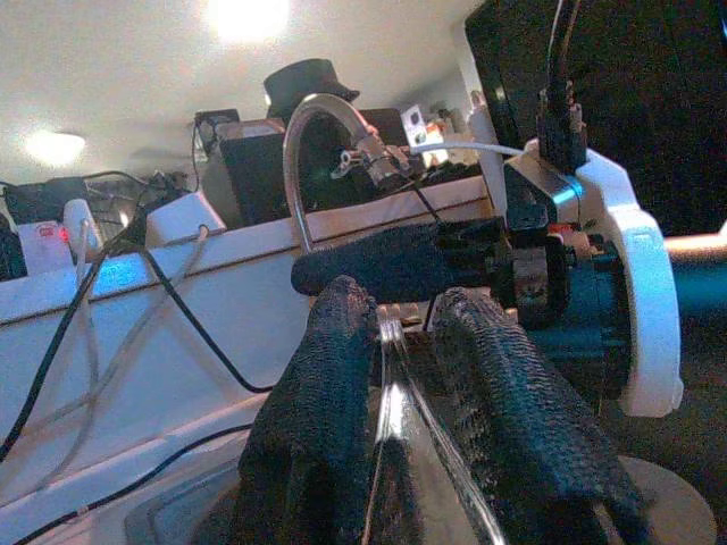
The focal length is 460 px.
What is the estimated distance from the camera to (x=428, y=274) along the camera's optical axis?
0.498 feet

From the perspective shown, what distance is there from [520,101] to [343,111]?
0.260 meters

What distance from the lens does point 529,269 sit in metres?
0.133

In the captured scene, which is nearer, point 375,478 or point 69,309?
point 375,478

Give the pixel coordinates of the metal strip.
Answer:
[386,380]

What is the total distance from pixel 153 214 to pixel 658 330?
1.581 ft

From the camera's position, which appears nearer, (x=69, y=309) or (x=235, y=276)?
(x=69, y=309)

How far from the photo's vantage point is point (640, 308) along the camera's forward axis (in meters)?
0.116

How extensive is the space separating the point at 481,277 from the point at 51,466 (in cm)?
49.9

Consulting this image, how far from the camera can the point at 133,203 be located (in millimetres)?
543

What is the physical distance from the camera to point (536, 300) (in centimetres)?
13.0

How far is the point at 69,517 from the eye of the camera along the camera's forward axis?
42.6cm

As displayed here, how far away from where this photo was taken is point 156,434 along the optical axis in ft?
1.628

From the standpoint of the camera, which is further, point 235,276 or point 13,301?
point 235,276

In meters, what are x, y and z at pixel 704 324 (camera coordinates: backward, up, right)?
(-0.118, -0.013, 0.086)

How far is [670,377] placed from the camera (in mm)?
116

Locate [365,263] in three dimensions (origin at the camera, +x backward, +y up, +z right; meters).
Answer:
(-0.164, 0.003, -0.002)

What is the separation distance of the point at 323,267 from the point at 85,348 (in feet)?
1.324
